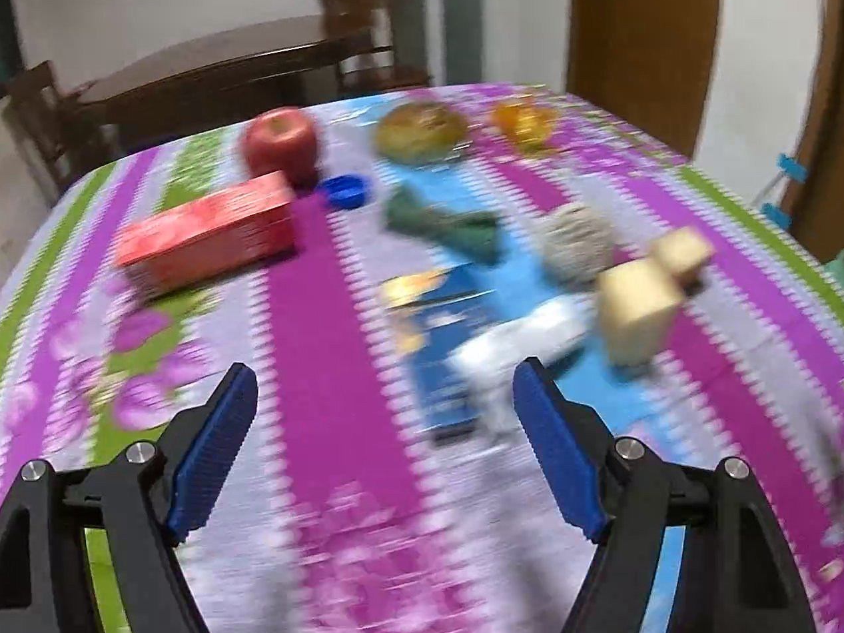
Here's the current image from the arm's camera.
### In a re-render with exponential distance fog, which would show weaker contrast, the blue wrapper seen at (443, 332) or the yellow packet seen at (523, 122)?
The yellow packet

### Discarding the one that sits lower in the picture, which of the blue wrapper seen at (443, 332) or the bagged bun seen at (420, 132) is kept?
The bagged bun

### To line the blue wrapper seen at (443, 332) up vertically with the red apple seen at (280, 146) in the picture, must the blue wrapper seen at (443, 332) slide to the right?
No

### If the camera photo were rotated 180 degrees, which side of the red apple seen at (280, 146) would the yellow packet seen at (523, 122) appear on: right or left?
Left

